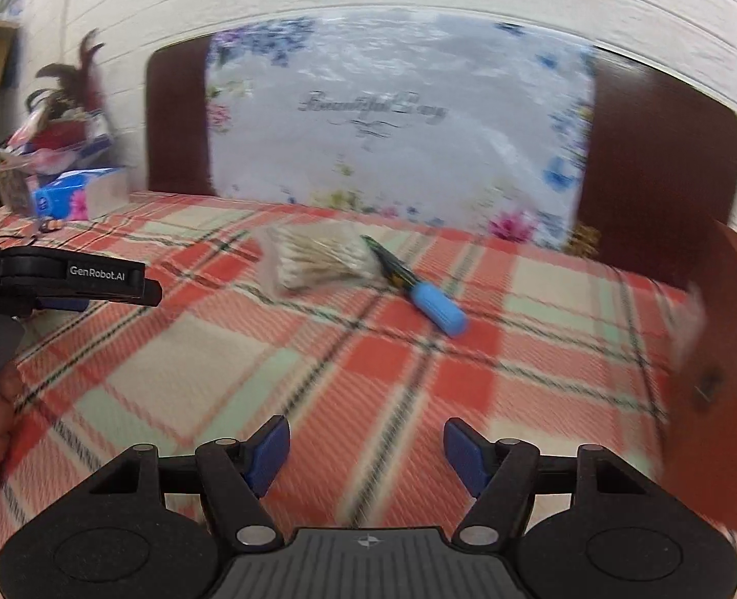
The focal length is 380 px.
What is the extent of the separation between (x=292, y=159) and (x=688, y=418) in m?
0.470

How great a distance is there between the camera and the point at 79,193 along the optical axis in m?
0.388

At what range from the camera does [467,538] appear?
52 millimetres

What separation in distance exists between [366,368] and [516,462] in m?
0.128

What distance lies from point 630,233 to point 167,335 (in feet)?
1.457

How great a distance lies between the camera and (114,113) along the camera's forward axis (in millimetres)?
529

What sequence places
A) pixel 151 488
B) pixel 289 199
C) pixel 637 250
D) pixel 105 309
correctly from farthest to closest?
pixel 289 199, pixel 637 250, pixel 105 309, pixel 151 488

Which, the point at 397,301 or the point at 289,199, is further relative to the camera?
the point at 289,199

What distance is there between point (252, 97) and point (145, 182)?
0.283 meters

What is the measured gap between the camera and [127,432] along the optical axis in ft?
0.487

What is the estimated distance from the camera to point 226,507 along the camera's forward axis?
6.0 centimetres

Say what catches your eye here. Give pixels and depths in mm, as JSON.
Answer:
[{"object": "woven plaid cloth", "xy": [366, 382], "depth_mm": 192}, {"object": "glossy floral sheet", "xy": [397, 126], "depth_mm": 386}, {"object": "smooth blue cap", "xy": [418, 292], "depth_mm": 248}]

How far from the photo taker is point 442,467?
14.8 cm

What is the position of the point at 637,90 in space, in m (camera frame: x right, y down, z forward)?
(0.276, -0.225, 0.273)

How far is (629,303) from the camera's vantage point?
0.909 ft

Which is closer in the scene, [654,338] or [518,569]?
[518,569]

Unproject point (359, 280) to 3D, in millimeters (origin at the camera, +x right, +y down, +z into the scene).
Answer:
(-6, -14, 282)

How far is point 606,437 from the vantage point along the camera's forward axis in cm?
16.0
